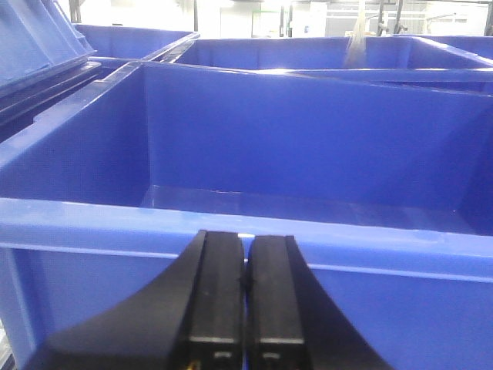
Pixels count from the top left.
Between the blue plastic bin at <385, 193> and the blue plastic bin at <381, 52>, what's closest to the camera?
the blue plastic bin at <385, 193>
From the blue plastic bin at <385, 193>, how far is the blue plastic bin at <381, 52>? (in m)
0.389 meters
